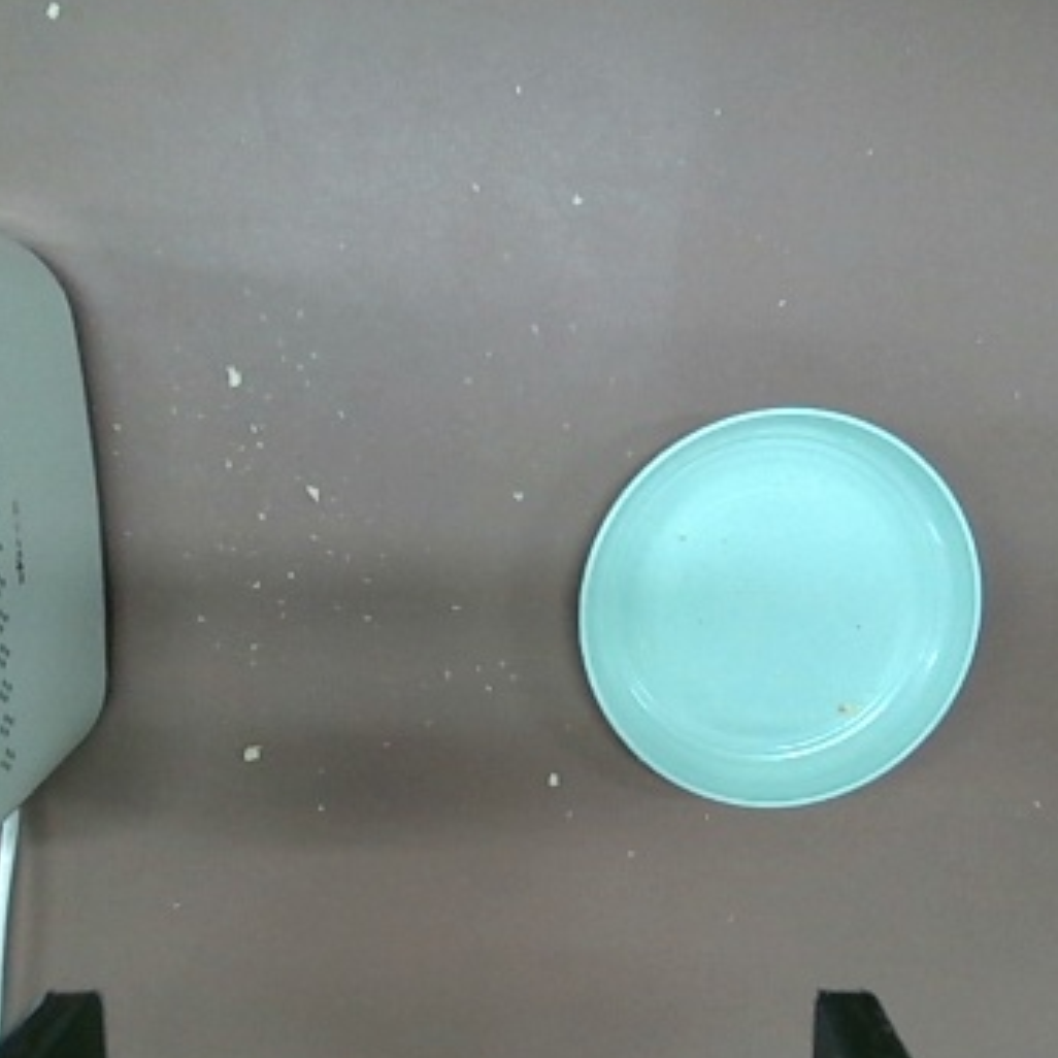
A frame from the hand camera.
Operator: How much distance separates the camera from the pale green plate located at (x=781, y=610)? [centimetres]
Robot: 60.2 centimetres
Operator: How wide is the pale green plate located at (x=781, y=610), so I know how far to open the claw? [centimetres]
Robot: 19.9 centimetres
